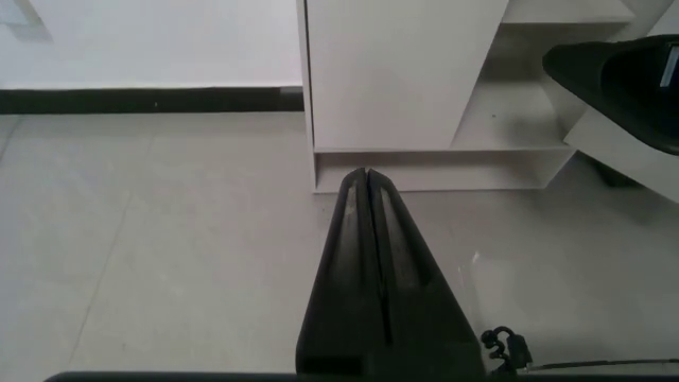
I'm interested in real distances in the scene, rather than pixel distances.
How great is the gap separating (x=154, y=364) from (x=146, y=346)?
0.029 meters

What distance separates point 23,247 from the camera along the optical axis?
0.580 m

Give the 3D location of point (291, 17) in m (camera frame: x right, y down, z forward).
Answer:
(-0.078, -0.315, 0.611)

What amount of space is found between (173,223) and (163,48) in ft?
1.076

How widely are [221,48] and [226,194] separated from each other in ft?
0.902

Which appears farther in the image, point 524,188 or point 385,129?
point 524,188

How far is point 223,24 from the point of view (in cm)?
61.4

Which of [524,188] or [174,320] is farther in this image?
[524,188]

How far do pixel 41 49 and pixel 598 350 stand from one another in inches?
42.11

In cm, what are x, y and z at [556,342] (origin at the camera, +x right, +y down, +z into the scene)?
(33.2, 22.1, 51.3)

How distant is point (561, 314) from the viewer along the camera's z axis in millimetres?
537

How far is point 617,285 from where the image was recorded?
566 mm

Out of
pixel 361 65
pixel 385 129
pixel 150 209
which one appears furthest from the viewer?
pixel 150 209

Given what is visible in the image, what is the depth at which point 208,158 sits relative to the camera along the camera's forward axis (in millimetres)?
687

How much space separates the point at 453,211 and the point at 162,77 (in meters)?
0.624

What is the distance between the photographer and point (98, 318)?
518 mm

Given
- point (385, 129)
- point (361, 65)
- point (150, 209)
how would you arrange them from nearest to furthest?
point (361, 65)
point (385, 129)
point (150, 209)

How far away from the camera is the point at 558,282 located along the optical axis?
1.859 feet

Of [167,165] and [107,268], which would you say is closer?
[107,268]

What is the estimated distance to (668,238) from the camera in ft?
2.023

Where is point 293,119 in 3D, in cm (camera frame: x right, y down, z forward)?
(-9.1, -16.3, 74.4)

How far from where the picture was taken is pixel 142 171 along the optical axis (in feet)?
2.187

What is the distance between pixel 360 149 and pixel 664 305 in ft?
1.813
